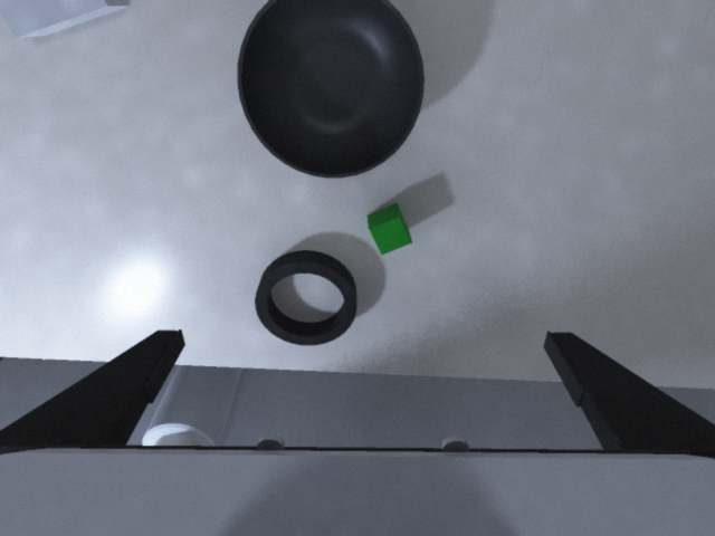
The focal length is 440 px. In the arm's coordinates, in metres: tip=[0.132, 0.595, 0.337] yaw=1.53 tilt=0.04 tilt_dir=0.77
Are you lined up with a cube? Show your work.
Cube: pixel (389, 229)
Spot straight below the gripper: (355, 125)
Gap right in the picture ≈ 0.029 m
Gap up in the picture ≈ -0.083 m
Picture right, in the arm's axes = (cos(yaw), sin(yaw)) = (cos(1.53), sin(1.53)) = (0.041, 0.999)
Picture up, in the arm's axes = (-sin(yaw), cos(yaw)) = (-0.999, 0.041)
Move = gap right × picture right + gap up × picture up = 0.029 × (0.041, 0.999) + (-0.083) × (-0.999, 0.041) = (0.084, 0.026) m
Target = tip + move = (0.132, 0.595) + (0.084, 0.026) = (0.216, 0.621) m
Length of the move = √(0.084² + 0.026²) = 0.088 m
Lined up (within 0.02 m)? 0.088 ≥ 0.02, so no
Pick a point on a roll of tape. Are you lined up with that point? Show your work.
Roll of tape: pixel (304, 328)
Spot straight below the gripper: (355, 125)
Gap right in the picture ≈ -0.055 m
Gap up in the picture ≈ -0.206 m
Picture right, in the arm's axes = (cos(yaw), sin(yaw)) = (cos(1.53), sin(1.53)) = (0.041, 0.999)
Picture up, in the arm's axes = (-sin(yaw), cos(yaw)) = (-0.999, 0.041)
Move = gap right × picture right + gap up × picture up = -0.055 × (0.041, 0.999) + (-0.206) × (-0.999, 0.041) = (0.204, -0.063) m
Target = tip + move = (0.132, 0.595) + (0.204, -0.063) = (0.336, 0.532) m
Length of the move = √(0.204² + (-0.063)²) = 0.214 m
Lined up (within 0.02 m)? 0.214 ≥ 0.02, so no
